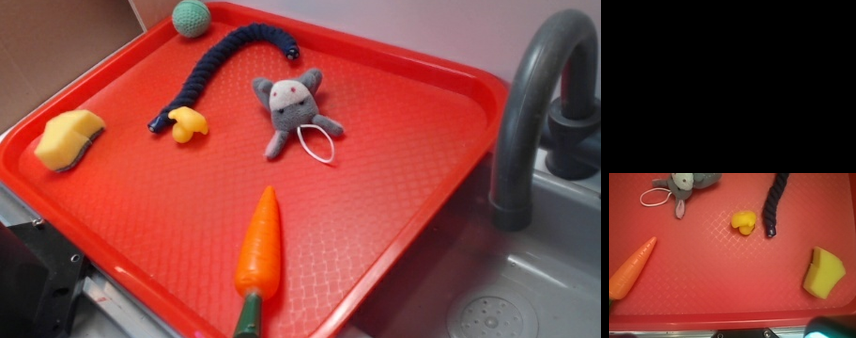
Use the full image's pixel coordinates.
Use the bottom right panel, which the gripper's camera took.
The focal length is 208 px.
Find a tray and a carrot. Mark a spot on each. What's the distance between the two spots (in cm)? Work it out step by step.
Tray: at (725, 299), depth ≈ 28.1 cm
Carrot: at (631, 274), depth ≈ 26.1 cm
Gap in the image plane ≈ 12.5 cm
Depth gap = 28.1 - 26.1 = 2.0 cm
Distance = sqrt(gap in the image plane^2 + depth gap^2) = sqrt(12.5^2 + 2.0^2) = 12.7 cm
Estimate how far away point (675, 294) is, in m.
0.280
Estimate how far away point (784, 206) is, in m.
0.292
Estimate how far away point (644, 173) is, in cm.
29.0
